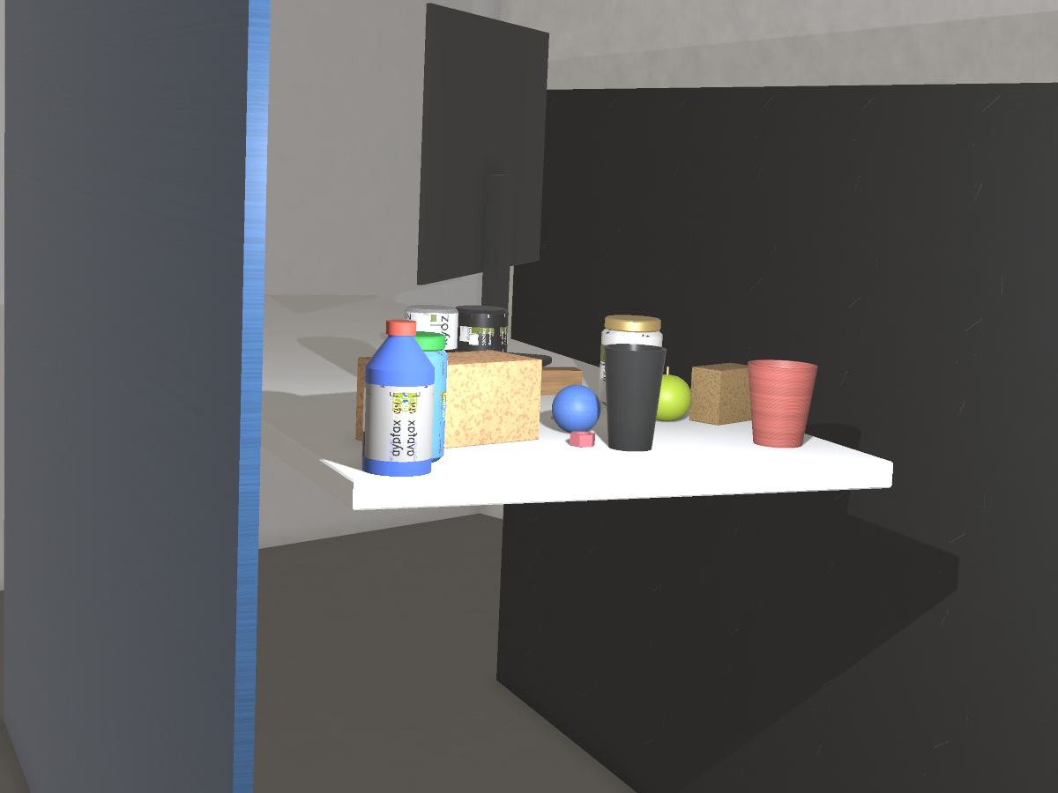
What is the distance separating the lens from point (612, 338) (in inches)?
89.90

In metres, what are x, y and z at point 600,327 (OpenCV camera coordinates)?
(0.136, -0.131, 3.412)

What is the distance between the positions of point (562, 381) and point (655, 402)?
41.5cm

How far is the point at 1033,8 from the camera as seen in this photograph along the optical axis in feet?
13.736

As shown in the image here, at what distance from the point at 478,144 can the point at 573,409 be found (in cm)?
61.9

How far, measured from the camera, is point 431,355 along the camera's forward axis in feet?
6.031

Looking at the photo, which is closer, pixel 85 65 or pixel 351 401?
pixel 351 401

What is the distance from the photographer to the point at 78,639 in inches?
103.86

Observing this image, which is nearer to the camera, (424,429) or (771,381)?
(424,429)

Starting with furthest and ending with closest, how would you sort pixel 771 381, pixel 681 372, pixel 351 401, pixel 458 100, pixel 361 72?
pixel 361 72 → pixel 681 372 → pixel 458 100 → pixel 351 401 → pixel 771 381

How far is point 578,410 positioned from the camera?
6.738 ft

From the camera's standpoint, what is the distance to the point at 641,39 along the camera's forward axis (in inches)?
198.46

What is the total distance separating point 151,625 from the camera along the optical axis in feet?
6.934

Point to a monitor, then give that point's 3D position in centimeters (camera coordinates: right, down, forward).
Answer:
[481, 150], at (-6.7, -34.9, 255.4)

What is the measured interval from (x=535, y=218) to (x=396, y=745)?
117.9cm

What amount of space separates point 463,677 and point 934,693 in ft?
5.491

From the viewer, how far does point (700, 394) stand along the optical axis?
2.205 metres

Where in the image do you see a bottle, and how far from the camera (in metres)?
(398, 405), 1.770 metres

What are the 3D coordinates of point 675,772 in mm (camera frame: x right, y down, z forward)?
(257, 658, 3155)
